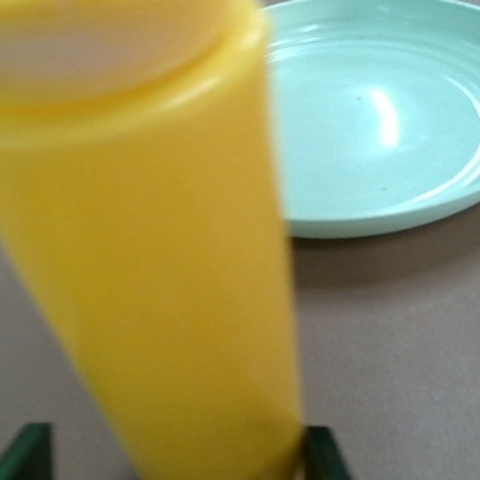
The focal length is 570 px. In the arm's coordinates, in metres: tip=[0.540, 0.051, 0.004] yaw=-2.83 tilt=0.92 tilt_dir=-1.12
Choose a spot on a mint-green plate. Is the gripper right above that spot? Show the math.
Mint-green plate: pixel (419, 102)
Going straight down, the gripper lands at: (180, 448)
Gap right in the image ≈ 0.115 m
Gap up in the image ≈ 0.173 m
Image right, in the arm's axes = (cos(yaw), sin(yaw)) = (cos(-2.83), sin(-2.83)) = (-0.952, -0.307)
Image up, in the arm's axes = (-sin(yaw), cos(yaw)) = (0.307, -0.952)
Move = gap right × image right + gap up × image up = 0.115 × (-0.952, -0.307) + 0.173 × (0.307, -0.952) = (-0.056, -0.200) m
New position = tip + move = (0.540, 0.051) + (-0.056, -0.200) = (0.484, -0.149) m
Length of the move = √((-0.056)² + (-0.200)²) = 0.208 m
Lined up (within 0.02 m)? 0.208 ≥ 0.02, so no
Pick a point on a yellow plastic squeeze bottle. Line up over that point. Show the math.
Yellow plastic squeeze bottle: pixel (99, 99)
Going straight down, the gripper lands at: (180, 448)
Gap right in the image ≈ 0.016 m (measured in the arm's xy plane; from this camera angle, the point appears left of the landing spot)
Gap up in the image ≈ -0.006 m (measured in the arm's xy plane; from this camera angle, the point appears above the landing spot)
Image right, in the arm's axes = (cos(yaw), sin(yaw)) = (cos(-2.83), sin(-2.83)) = (-0.952, -0.307)
Image up, in the arm's axes = (-sin(yaw), cos(yaw)) = (0.307, -0.952)
Move = gap right × image right + gap up × image up = 0.016 × (-0.952, -0.307) + (-0.006) × (0.307, -0.952) = (-0.017, 0.001) m
New position = tip + move = (0.540, 0.051) + (-0.017, 0.001) = (0.523, 0.052) m
Length of the move = √((-0.017)² + 0.001²) = 0.017 m
Lined up to begin with (within 0.02 m)? 0.017 < 0.02, so yes
